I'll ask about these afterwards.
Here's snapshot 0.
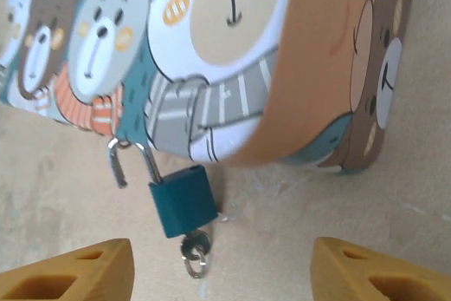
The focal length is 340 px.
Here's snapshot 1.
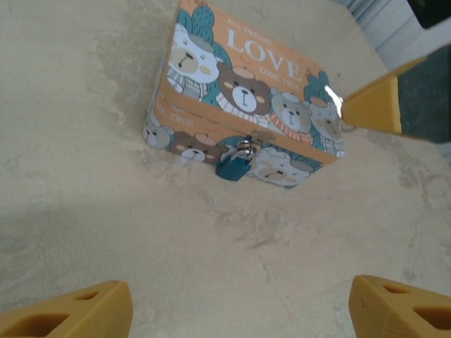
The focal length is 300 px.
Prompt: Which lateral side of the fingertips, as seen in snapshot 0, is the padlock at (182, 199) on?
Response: Left

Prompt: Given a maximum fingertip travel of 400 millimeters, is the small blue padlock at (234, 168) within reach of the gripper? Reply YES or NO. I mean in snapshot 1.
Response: YES

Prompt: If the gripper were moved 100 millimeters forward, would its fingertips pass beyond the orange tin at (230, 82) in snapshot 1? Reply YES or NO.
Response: NO

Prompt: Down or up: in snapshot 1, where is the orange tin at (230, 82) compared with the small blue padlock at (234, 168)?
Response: Up

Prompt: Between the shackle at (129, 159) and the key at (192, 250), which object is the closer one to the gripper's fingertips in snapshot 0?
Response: The key

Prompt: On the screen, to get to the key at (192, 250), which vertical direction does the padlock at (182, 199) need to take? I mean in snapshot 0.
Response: Down

